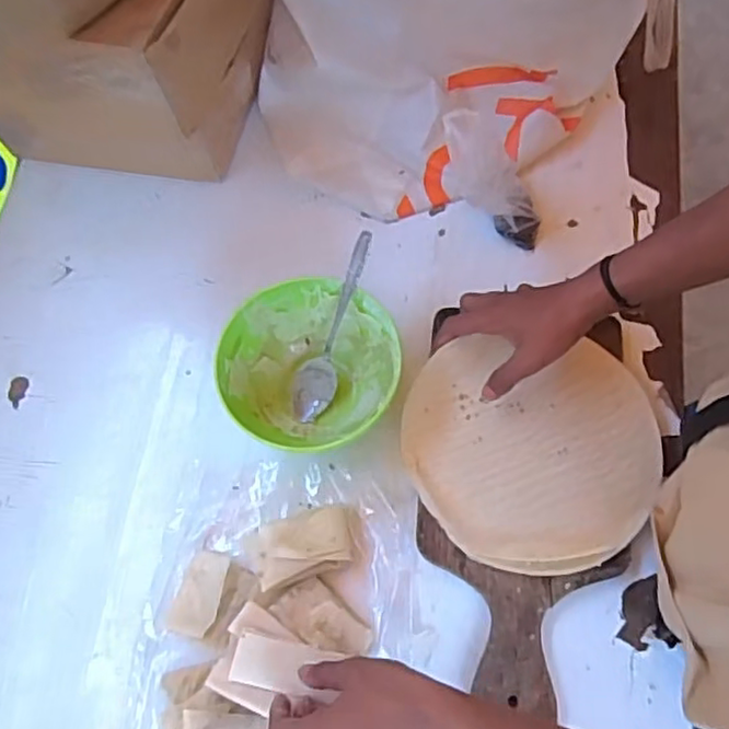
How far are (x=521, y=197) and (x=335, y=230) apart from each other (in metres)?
0.188

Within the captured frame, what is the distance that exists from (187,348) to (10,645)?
0.949 ft

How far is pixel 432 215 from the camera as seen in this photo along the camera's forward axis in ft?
2.298

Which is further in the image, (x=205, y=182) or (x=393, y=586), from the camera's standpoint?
(x=205, y=182)

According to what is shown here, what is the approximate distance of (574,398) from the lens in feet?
1.979

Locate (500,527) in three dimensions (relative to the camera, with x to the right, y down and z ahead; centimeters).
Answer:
(11.0, 13.1, 57.2)

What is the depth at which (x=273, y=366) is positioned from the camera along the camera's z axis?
0.634 metres

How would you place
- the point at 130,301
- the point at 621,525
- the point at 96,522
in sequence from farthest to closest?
the point at 130,301, the point at 96,522, the point at 621,525

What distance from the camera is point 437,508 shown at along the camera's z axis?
0.578 meters

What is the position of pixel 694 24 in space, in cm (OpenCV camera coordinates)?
(78.5, -80.9, 169.3)

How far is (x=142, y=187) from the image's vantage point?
0.735 meters

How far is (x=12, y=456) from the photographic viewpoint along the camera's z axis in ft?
2.117

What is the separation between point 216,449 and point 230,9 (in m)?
0.391

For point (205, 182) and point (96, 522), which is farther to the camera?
point (205, 182)

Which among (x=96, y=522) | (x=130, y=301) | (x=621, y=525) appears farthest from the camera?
(x=130, y=301)

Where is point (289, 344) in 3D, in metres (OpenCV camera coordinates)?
(-0.068, -0.018, 0.648)

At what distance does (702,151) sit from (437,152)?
110.8 centimetres

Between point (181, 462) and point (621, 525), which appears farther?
point (181, 462)

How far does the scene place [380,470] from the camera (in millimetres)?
609

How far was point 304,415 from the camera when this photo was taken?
63.5 cm

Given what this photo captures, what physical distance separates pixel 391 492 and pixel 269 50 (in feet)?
1.488

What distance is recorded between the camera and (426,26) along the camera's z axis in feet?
2.047

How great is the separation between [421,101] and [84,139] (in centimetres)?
33.4
